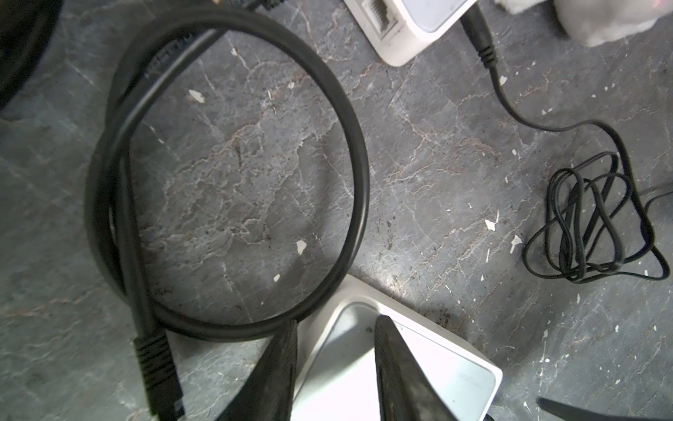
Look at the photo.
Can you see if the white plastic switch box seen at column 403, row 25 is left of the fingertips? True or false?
false
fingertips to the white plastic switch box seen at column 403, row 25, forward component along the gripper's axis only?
Approximately 1.7 inches.
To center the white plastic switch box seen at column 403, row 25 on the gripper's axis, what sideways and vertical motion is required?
1.0 inches to the right, 4.0 inches up.
